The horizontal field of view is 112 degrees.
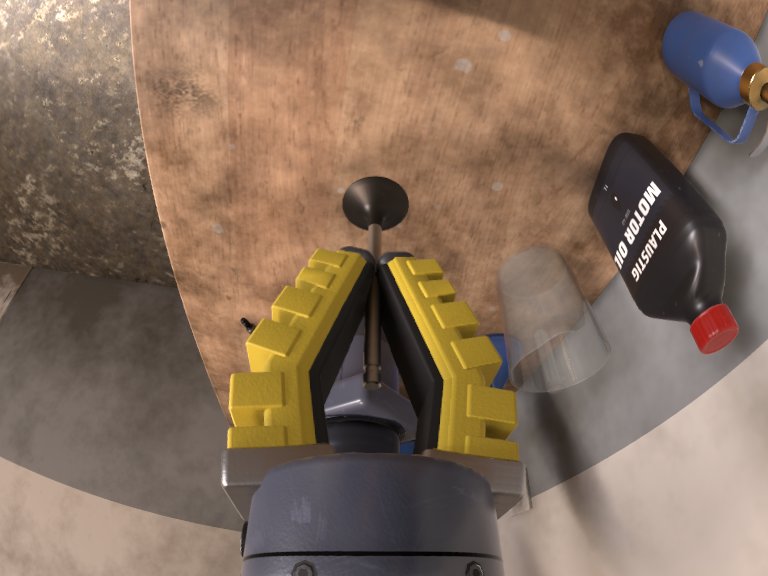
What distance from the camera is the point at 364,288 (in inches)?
4.63

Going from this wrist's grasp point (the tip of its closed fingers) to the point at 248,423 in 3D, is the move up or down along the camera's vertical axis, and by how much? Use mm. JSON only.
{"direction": "down", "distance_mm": 25}

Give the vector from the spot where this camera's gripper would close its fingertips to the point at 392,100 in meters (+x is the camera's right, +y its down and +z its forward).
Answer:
(0.011, -0.175, 0.205)

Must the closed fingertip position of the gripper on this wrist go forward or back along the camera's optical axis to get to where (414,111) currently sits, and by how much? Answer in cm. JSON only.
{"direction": "forward", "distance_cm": 21.3}

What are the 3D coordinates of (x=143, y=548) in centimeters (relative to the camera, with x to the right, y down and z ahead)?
(-87.6, 94.9, 101.4)

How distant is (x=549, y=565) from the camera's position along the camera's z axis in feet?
1.64

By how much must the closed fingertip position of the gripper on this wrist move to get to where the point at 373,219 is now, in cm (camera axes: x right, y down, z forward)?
(-0.1, -3.2, 2.8)

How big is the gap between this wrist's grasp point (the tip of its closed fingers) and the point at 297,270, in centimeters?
38.5

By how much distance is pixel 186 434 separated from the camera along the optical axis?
136.1 cm

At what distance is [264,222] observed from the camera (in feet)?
1.42

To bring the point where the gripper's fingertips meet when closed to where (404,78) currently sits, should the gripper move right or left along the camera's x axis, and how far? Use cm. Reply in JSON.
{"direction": "right", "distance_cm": 2.1}

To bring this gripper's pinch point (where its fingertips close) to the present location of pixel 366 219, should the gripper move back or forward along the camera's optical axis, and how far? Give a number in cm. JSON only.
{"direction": "forward", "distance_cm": 3.4}

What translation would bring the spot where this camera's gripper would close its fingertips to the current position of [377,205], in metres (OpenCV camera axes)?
(0.001, -0.038, 0.031)

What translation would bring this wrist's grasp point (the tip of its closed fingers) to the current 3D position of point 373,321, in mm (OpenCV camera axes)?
(0, 5, -6)

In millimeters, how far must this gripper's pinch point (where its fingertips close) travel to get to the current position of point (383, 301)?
3

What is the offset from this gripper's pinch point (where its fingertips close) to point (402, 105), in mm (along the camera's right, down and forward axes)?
(20, -172, 209)

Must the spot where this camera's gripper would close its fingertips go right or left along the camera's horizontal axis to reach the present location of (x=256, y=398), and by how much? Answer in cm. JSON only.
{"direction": "left", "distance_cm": 2.4}

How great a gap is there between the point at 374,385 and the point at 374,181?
83 millimetres
